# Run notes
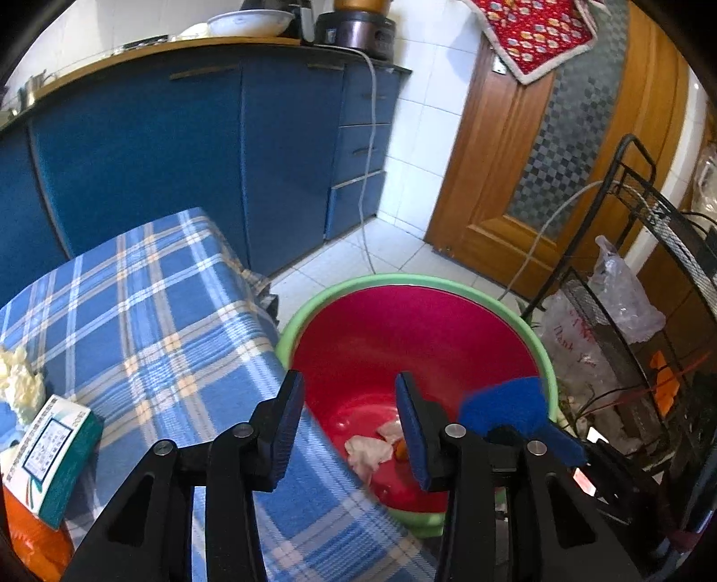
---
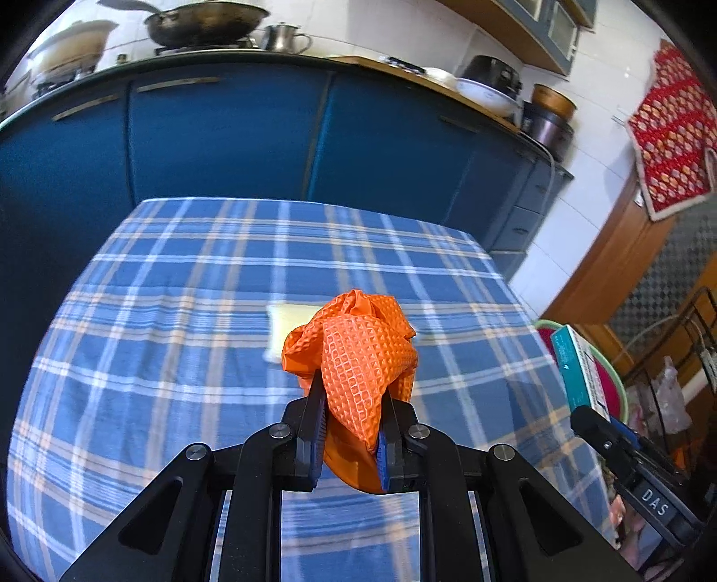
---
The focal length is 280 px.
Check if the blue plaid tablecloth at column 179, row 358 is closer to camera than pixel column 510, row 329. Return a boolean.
true
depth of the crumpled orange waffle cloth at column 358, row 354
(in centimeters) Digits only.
9.2
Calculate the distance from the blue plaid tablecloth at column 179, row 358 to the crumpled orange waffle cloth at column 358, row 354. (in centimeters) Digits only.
16.5
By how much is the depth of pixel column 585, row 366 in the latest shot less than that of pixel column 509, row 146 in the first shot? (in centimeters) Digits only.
62.9
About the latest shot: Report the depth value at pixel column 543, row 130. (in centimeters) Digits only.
78.1
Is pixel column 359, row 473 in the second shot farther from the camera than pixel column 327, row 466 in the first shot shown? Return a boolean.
false
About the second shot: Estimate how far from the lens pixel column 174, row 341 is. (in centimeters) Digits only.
19.1
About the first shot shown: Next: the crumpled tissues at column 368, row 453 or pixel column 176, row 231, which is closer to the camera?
pixel column 176, row 231
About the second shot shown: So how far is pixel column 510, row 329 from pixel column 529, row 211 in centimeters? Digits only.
105.1
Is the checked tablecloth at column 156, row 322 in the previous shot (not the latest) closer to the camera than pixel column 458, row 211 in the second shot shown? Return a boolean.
true
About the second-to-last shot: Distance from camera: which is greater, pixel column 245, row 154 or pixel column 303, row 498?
pixel column 245, row 154
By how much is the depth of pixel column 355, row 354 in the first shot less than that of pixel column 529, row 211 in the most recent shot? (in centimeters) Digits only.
68.1
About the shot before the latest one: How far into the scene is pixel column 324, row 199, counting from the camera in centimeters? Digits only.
98.3
